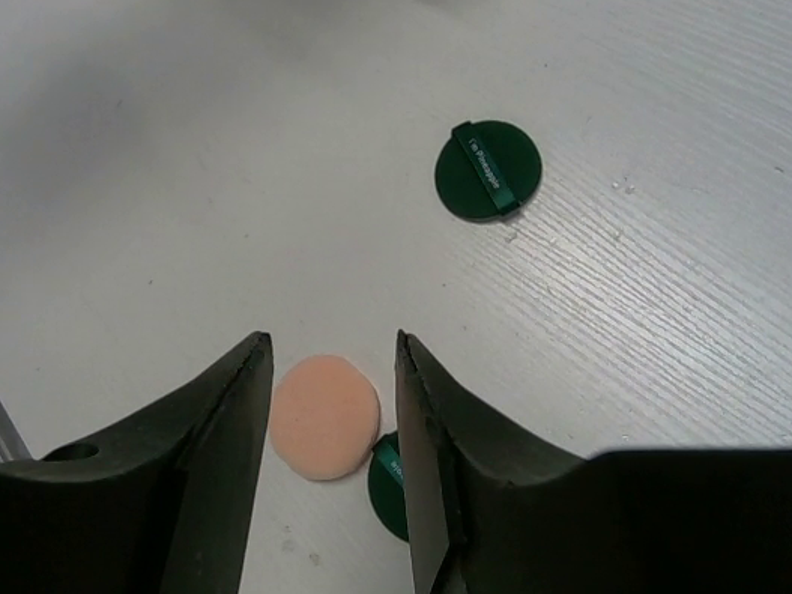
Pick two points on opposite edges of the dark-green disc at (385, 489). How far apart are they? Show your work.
True span ≈ 4.2 cm
Endpoints: (381, 437), (389, 532)
Span in pixels = √((389 − 381)² + (532 − 437)²) = 95 px
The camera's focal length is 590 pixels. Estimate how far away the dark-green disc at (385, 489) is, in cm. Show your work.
Depth = focal length × true span ÷ span in pixels = 590 × 4.2 ÷ 95 = 26.1 cm
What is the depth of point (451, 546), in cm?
6.5
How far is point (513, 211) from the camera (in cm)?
28.5
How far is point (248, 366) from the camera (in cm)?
11.8
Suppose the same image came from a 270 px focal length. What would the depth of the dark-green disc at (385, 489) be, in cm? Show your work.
Depth = focal length × true span ÷ span in pixels = 270 × 4.2 ÷ 95 = 11.9 cm
